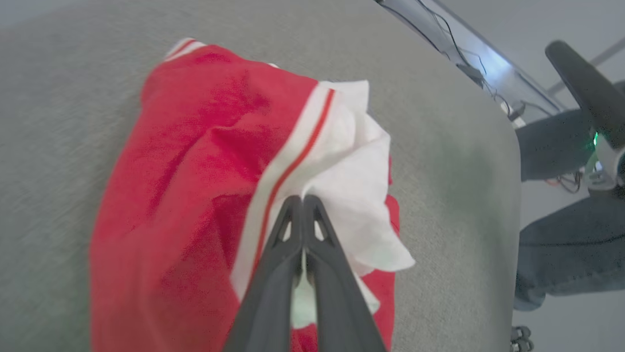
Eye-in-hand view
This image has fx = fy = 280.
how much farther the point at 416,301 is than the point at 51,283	3.4 in
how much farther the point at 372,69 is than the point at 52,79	5.8 in
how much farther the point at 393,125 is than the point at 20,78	4.9 in
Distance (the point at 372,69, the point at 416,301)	9.8 in
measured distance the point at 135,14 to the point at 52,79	3.9 in
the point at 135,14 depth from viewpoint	9.4 in
